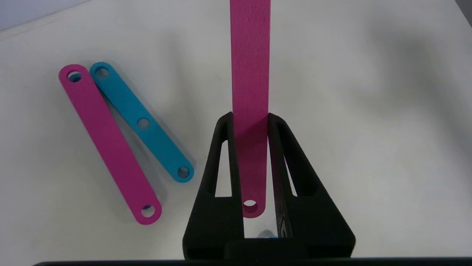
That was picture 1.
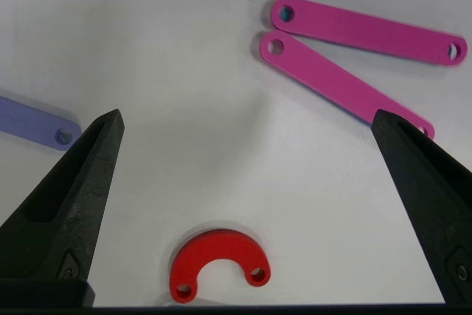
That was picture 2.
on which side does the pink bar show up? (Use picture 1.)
left

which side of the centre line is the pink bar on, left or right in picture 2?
right

